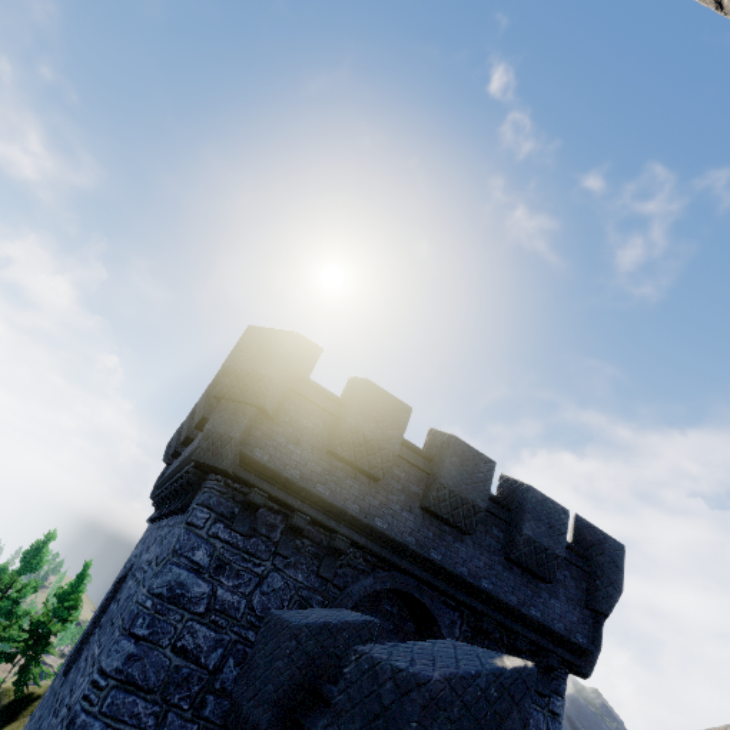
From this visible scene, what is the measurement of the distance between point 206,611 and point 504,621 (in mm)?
6560

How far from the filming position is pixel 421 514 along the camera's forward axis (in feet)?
34.4

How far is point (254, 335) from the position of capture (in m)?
10.0

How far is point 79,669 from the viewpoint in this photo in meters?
9.89

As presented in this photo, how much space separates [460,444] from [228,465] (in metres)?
5.34

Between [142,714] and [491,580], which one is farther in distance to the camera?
[491,580]

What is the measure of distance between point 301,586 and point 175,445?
26.6ft

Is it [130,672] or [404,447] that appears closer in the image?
[130,672]

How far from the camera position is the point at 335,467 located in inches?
387

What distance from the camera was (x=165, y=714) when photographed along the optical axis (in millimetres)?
7559

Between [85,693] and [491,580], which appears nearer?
[85,693]

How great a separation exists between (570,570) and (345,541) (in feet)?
20.6

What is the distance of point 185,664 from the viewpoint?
7.89 metres

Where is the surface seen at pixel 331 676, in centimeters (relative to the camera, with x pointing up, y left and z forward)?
(-425, 48, 647)

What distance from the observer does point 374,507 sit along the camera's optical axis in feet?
32.7

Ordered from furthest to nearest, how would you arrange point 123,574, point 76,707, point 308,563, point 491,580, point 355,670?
1. point 123,574
2. point 491,580
3. point 308,563
4. point 76,707
5. point 355,670

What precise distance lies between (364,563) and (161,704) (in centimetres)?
429

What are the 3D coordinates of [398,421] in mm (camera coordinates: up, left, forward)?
(-1247, -725, 10346)

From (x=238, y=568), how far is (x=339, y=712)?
464 centimetres

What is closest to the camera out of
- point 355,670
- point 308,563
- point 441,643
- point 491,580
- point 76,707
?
point 355,670

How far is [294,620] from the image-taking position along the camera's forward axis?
6667 millimetres

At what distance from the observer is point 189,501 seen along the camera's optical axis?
949 cm

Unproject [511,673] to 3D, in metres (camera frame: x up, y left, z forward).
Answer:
(-2.82, -1.33, 4.42)
